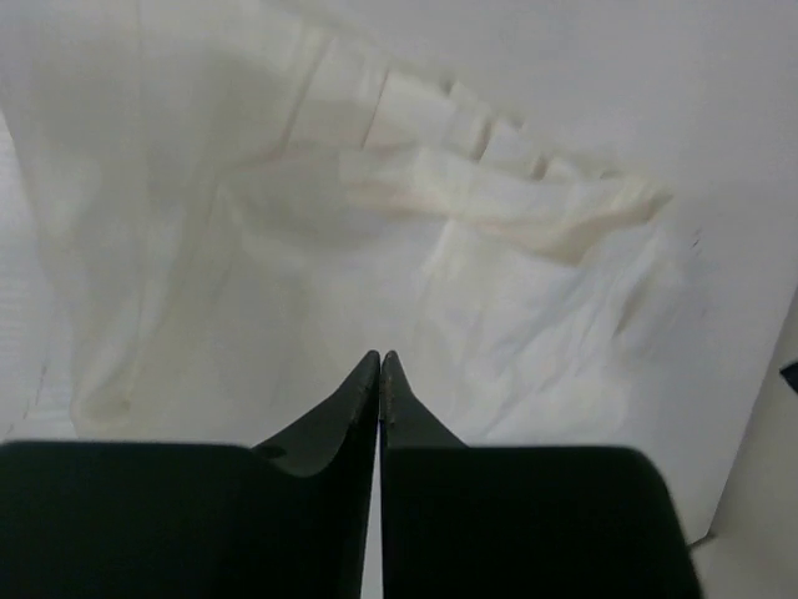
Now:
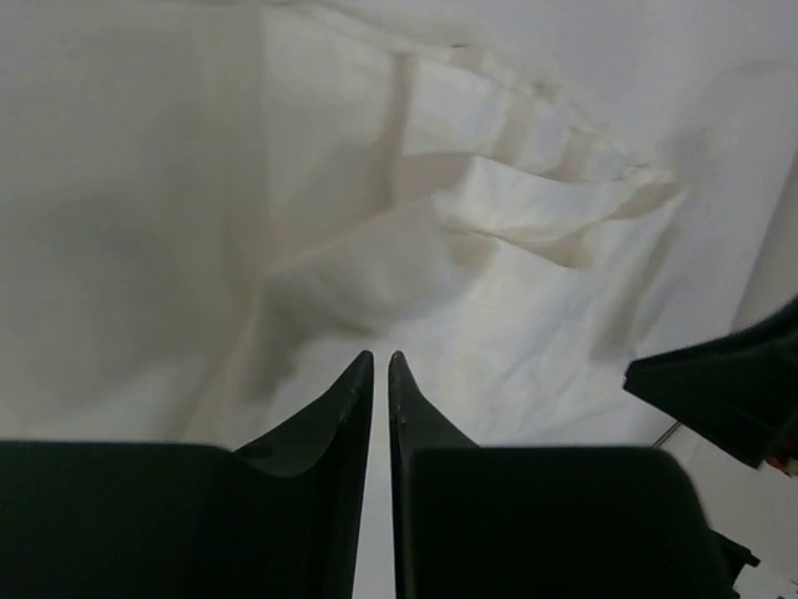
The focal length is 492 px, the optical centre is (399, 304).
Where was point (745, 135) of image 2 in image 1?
[739, 260]
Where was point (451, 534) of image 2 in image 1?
on the gripper
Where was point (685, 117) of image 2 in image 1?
[680, 218]
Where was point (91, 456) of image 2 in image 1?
on the gripper
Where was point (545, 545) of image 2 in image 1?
on the gripper
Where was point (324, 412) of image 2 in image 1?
on the gripper
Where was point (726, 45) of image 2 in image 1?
[716, 171]
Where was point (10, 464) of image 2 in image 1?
on the gripper
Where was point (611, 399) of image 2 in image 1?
hidden
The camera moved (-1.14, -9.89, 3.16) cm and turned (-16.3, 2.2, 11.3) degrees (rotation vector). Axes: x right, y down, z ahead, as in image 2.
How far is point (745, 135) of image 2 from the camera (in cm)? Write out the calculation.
In image 1: (739, 260)
Lens distortion: small
Corrected for the turn = (739, 260) rotated by (16.3, -2.2, -11.3) degrees = (710, 44)
Parallax in y = 44 - 135 = -91 px
Pixels from centre = 44 - 304 = -260 px
Depth = (focal length * move down - pixels from centre * move ahead) / parallax = (492 * (-9.89) - (-260) * 3.16) / (-91) = (-4865.88 - (-821.6)) / (-91) = -4044.28 / (-91) = 44.4 cm
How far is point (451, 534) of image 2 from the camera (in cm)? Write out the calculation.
In image 1: it moves with the camera, so can't triangulate
Depth by eye ≈ 3.1 cm
